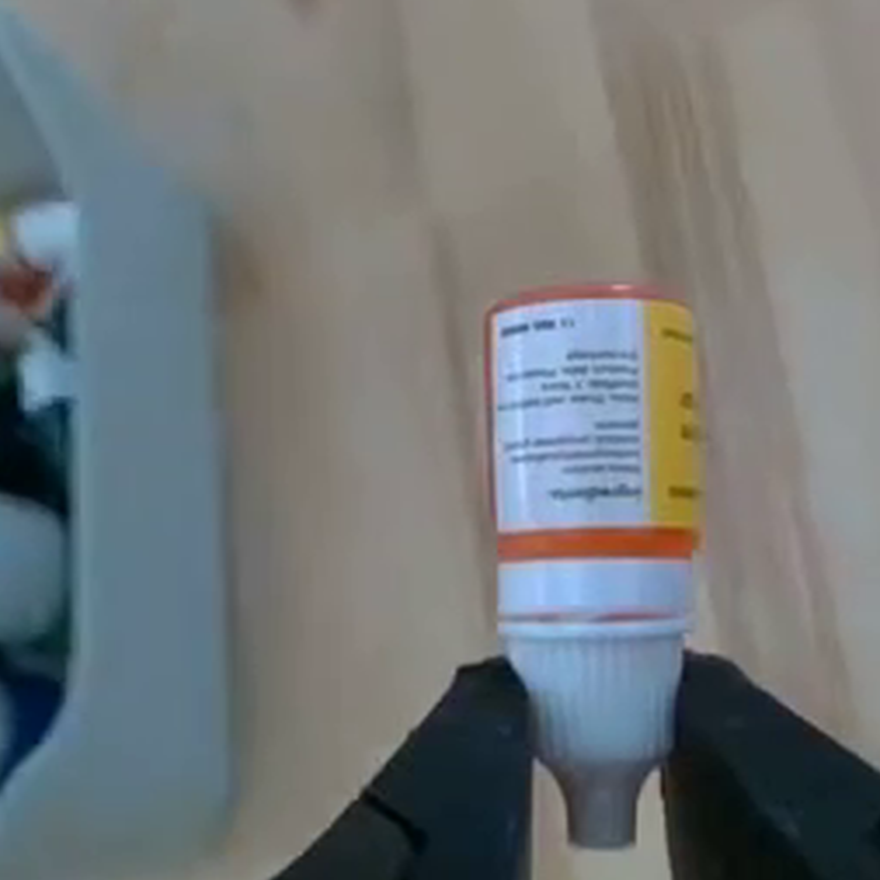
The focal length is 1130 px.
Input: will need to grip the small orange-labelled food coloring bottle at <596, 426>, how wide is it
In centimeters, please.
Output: The width of the small orange-labelled food coloring bottle at <596, 426> is 1.7 cm.
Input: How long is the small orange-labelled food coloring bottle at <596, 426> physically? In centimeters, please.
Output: At its longest, the small orange-labelled food coloring bottle at <596, 426> measures roughly 4.8 cm.
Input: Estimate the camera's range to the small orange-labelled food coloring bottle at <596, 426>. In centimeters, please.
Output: From the lens, the small orange-labelled food coloring bottle at <596, 426> is about 9.7 cm away.
